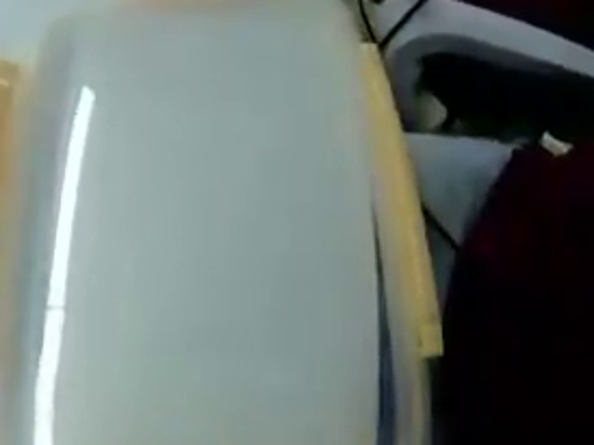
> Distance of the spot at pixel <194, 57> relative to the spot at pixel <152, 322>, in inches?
4.3 inches
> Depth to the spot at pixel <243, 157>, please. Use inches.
6.2 inches
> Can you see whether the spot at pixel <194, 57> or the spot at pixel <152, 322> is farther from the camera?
the spot at pixel <194, 57>
